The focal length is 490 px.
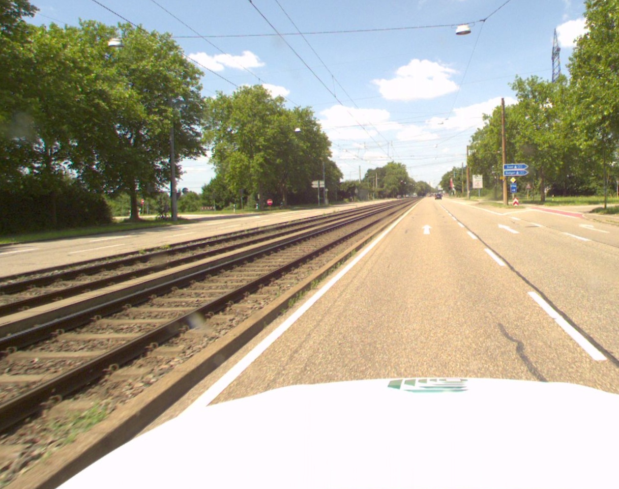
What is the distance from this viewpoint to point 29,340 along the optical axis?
6.49 metres

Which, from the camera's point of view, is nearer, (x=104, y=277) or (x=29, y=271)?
(x=104, y=277)

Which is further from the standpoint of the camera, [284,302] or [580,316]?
[284,302]

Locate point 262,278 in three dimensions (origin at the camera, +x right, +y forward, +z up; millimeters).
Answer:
(-727, 9258, -570)

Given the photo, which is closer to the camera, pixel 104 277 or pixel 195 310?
pixel 195 310

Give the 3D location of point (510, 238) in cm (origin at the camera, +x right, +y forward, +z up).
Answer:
(663, 1527, 13)

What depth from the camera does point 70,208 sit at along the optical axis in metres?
46.1

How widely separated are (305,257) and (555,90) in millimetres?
53273

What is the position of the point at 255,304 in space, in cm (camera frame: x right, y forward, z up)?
(-66, 743, -81)

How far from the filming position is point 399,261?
11005 mm

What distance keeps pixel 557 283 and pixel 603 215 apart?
22.4 meters

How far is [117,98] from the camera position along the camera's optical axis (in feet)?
129

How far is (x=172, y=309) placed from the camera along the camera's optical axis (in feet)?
25.5

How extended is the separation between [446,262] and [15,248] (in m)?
19.8

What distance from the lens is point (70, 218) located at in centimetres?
4524

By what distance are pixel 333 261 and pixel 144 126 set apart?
135ft

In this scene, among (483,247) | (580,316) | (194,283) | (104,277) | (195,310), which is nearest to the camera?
(580,316)

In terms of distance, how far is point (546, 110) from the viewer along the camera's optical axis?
49286 mm

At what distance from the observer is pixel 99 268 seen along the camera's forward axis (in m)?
12.7

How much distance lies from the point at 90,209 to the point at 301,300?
147 ft

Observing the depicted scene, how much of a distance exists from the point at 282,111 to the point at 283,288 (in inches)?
2542

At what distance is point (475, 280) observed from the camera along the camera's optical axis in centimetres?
816

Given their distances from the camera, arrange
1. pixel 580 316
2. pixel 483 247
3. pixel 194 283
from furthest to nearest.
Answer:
pixel 483 247 > pixel 194 283 > pixel 580 316
